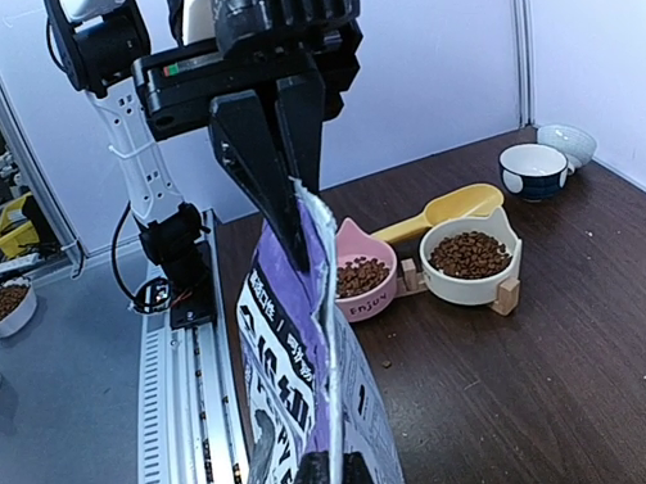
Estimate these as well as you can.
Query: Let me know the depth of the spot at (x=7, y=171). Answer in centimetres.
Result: The camera is 105.2 centimetres from the spot at (x=7, y=171).
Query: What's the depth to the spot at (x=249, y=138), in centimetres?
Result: Around 16.7 centimetres.
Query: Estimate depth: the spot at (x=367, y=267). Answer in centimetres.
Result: Around 56.1 centimetres.
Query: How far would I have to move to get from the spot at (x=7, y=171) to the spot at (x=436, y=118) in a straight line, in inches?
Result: approx 47.0 inches
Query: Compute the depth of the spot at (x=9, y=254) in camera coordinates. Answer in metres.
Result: It's 0.866 metres away.
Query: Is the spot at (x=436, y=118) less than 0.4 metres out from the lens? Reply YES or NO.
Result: NO
